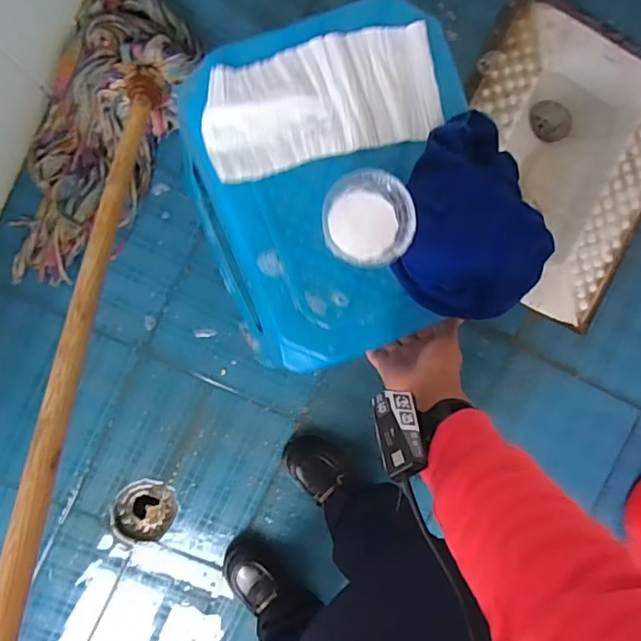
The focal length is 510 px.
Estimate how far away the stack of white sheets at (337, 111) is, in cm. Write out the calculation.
Opposite edges: (200, 129), (435, 73)
True span ≈ 21.1 cm
Span in the image = √((435 - 200)² + (129 - 73)²) = 242 px
Distance from the camera = focal length × true span / span in the image = 510 × 21.1 / 242 = 44.5 cm
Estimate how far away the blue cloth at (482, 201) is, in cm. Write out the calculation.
Opposite edges: (473, 110), (473, 320)
True span ≈ 18.4 cm
Span in the image = 320 - 110 = 210 px
Distance from the camera = focal length × true span / span in the image = 510 × 18.4 / 210 = 44.7 cm
